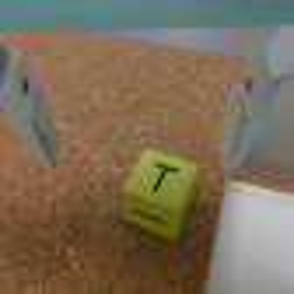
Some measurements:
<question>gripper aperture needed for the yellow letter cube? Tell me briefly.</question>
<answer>roughly 35 mm</answer>
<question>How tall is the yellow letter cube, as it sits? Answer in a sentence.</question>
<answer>It stands 34 mm high.</answer>
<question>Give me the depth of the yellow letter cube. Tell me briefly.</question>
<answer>Estimated at 205 mm.</answer>
